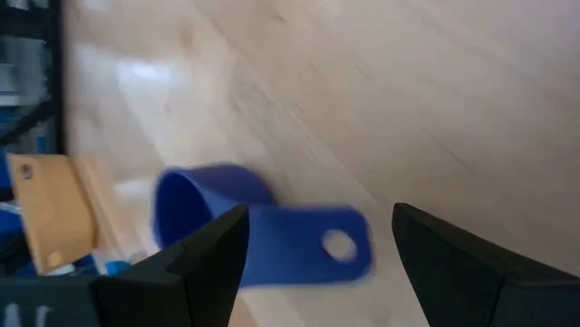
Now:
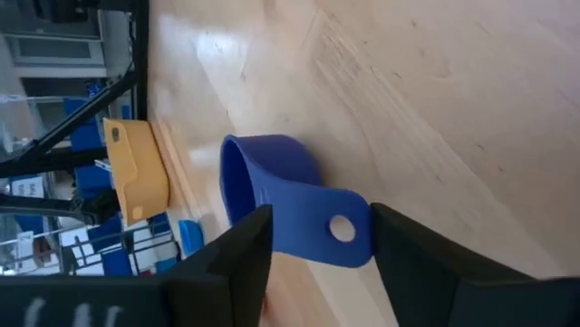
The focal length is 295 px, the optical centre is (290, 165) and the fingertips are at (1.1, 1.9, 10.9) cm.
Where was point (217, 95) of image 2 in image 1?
[142, 127]
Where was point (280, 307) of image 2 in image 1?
out of view
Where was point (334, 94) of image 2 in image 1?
[252, 126]
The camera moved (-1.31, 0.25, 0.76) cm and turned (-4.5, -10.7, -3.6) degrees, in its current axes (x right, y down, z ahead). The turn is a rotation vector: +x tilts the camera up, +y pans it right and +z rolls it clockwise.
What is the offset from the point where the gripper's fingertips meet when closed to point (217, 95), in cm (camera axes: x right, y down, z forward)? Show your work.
Match in image 1: (142, 127)
Lens distortion: small, but the parallax is too slight for a reliable depth
Depth ≈ 29.3 cm
Right of the camera = (x - centre x) × depth / focal length = (217 - 290) × 29.3 / 295 = -7.3 cm
Down from the camera = (y - centre y) × depth / focal length = (95 - 165) × 29.3 / 295 = -7.0 cm
From the fingertips = (right, down, depth) - fingertips = (-7.3, -7.0, 29.3) - (1.1, 1.9, 10.9) = (-8.4, -8.9, 18.4) cm
Is that point where the fingertips would close? no
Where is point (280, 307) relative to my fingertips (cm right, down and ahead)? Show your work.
Match in image 1: out of view, so can't triangulate
Depth ≈ 26.1 cm
Right of the camera = (x - centre x) × depth / focal length = (280 - 290) × 26.1 / 295 = -0.9 cm
Down from the camera = (y - centre y) × depth / focal length = (307 - 165) × 26.1 / 295 = 12.6 cm
From the fingertips = (right, down, depth) - fingertips = (-0.9, 12.6, 26.1) - (1.1, 1.9, 10.9) = (-2.0, 10.7, 15.2) cm
Is that point where the fingertips would close? no
